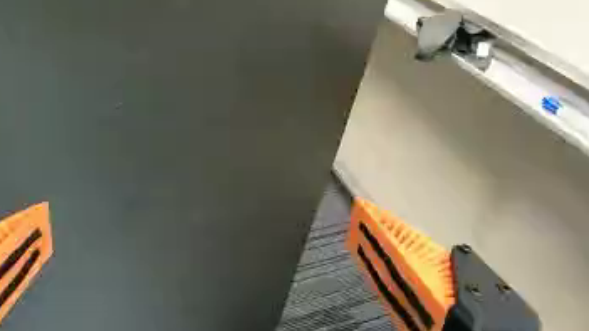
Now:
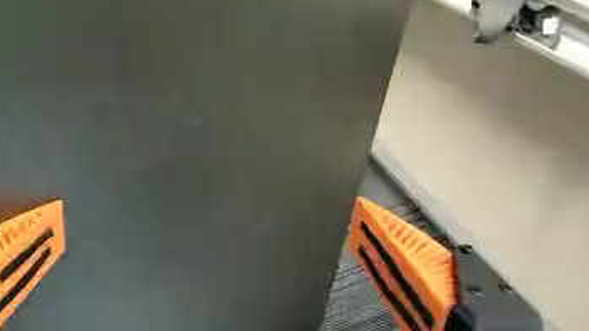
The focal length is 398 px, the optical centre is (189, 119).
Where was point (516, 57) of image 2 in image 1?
[451, 76]
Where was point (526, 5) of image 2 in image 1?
[462, 28]
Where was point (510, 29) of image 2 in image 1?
[446, 49]
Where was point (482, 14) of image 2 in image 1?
[422, 32]
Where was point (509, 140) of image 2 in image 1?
[447, 156]
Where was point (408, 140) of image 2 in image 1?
[355, 145]
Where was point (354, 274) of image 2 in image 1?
[298, 273]
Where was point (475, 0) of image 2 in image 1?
[420, 20]
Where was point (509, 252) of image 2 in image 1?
hidden
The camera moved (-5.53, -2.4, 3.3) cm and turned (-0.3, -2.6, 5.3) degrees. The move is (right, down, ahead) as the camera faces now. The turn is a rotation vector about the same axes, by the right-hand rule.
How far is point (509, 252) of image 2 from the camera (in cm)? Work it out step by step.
In image 1: hidden, so can't triangulate
Depth by eye ≈ 94.7 cm
